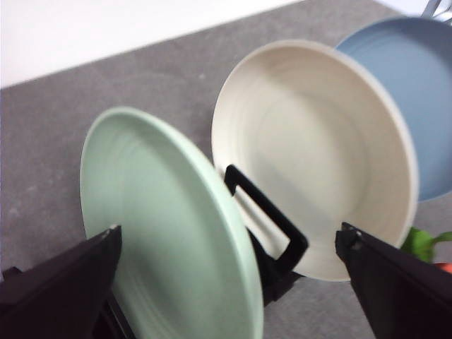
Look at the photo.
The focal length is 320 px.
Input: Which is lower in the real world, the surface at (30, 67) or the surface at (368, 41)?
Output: The surface at (30, 67).
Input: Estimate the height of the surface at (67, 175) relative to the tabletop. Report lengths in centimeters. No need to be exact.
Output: 0cm.
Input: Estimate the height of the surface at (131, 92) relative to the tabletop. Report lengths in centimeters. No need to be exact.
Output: 0cm.
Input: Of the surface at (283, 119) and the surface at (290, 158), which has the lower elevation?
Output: The surface at (290, 158).
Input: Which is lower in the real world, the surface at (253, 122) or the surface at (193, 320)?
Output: The surface at (193, 320).
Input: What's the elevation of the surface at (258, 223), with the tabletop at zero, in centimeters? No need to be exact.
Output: 4cm.
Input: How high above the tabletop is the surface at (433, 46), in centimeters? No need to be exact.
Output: 16cm.
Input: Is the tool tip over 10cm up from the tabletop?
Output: Yes.
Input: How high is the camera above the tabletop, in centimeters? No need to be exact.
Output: 32cm.
